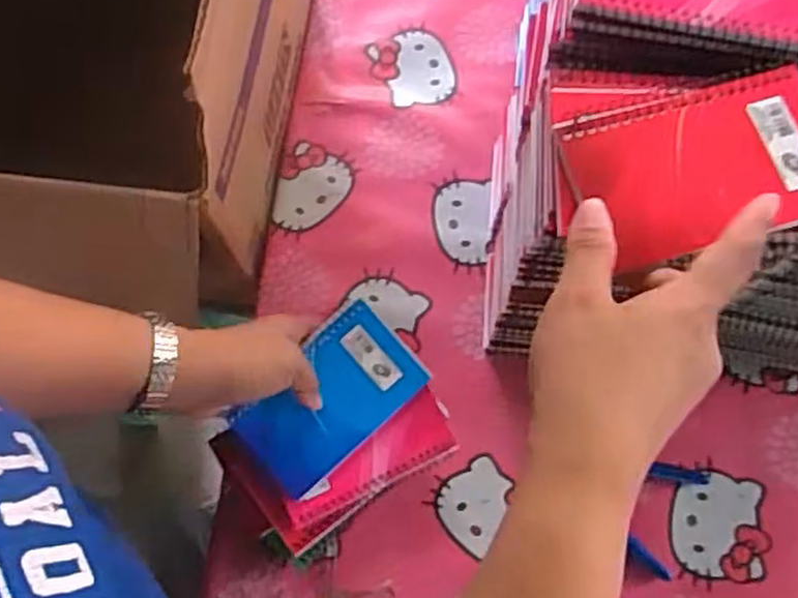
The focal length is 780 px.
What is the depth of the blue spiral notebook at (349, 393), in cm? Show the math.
Opposite edges: (259, 469), (398, 336)
True size ≈ 14.0 cm
Size in pixels = √((398 − 259)² + (469 − 336)²) = 192 px
Depth = focal length × true size / size in pixels = 780 × 14.0 / 192 = 56.9 cm
